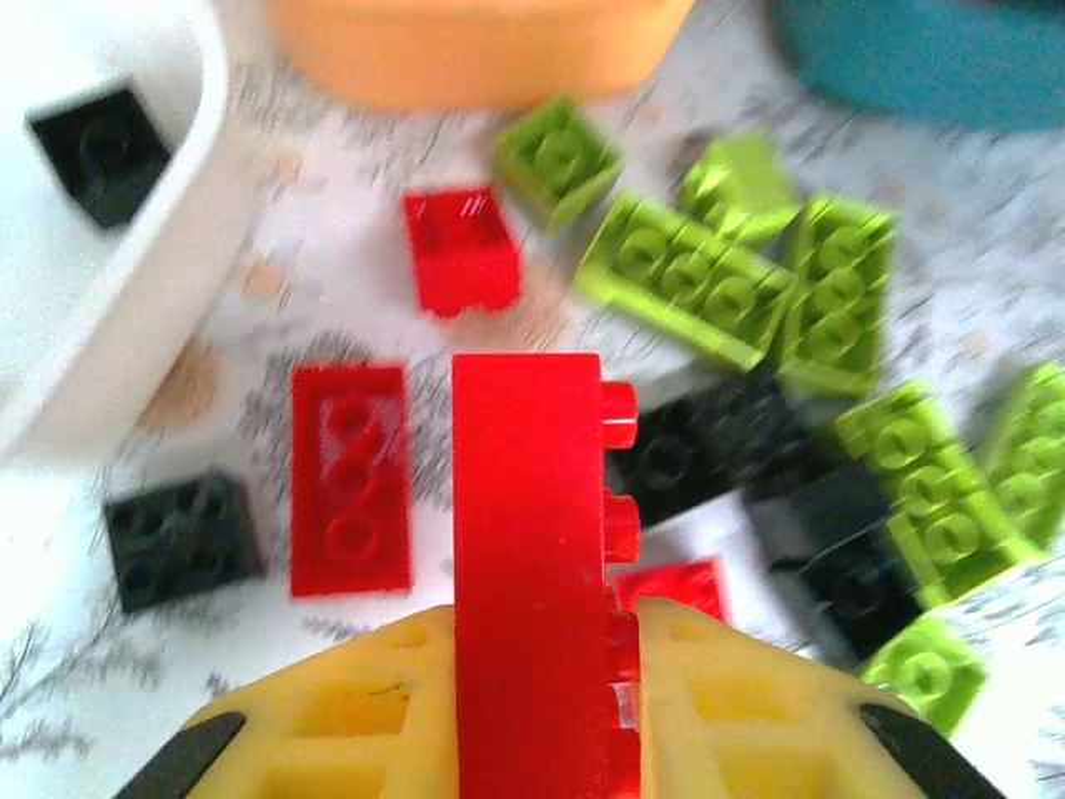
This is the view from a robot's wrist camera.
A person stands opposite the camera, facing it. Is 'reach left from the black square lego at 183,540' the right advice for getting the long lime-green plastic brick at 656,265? Yes.
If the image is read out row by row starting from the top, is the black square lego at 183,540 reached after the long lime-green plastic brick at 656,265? Yes.
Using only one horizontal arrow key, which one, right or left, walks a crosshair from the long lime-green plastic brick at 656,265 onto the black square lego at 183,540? Left.
